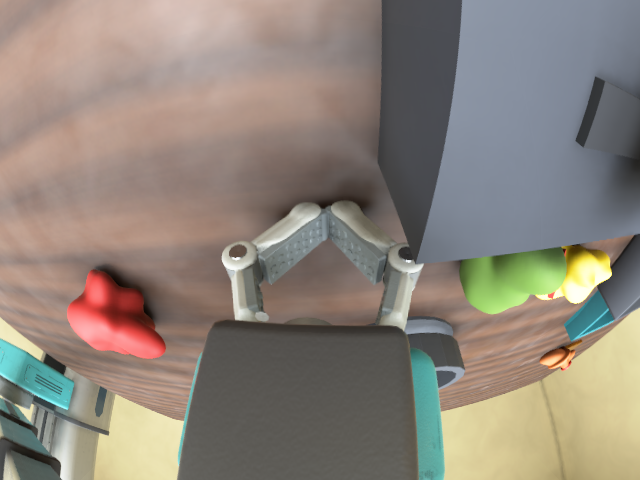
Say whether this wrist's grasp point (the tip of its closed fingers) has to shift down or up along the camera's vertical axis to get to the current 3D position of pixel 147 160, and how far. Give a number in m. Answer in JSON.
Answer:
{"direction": "up", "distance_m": 0.022}

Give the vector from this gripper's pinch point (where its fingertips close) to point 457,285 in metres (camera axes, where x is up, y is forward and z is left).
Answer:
(-0.039, 0.049, -0.088)

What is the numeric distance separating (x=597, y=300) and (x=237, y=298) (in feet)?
1.266

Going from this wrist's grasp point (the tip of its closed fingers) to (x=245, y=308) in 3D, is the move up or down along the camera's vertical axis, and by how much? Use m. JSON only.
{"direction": "down", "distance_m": 0.030}

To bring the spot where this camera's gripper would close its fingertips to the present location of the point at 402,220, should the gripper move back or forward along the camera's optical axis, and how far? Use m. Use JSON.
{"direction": "back", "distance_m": 0.042}

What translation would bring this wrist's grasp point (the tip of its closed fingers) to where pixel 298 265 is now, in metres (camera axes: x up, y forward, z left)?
(-0.023, 0.025, 0.013)

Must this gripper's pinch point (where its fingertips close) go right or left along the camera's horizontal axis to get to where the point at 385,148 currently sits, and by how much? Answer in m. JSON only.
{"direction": "right", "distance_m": 0.019}

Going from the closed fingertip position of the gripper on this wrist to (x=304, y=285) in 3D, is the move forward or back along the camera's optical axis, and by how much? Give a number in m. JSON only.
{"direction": "forward", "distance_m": 0.039}

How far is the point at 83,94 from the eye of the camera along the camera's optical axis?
70 mm

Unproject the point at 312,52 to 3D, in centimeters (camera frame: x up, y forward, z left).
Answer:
(5.7, 7.3, 0.2)

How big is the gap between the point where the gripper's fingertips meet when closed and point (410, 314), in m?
0.115

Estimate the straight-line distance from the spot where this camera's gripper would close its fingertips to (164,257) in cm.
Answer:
9.0

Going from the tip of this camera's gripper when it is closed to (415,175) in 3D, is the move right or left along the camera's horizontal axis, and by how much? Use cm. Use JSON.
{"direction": "right", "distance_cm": 2.0}

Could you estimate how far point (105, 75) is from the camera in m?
0.067

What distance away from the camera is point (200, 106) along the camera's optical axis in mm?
83

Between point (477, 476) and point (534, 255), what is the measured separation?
9.048 feet

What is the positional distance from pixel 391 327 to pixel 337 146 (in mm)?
75

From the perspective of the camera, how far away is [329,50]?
0.073 m

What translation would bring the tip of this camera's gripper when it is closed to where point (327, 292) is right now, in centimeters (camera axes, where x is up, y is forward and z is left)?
(-4.1, 4.5, -0.2)

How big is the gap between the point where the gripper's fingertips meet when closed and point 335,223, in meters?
0.011
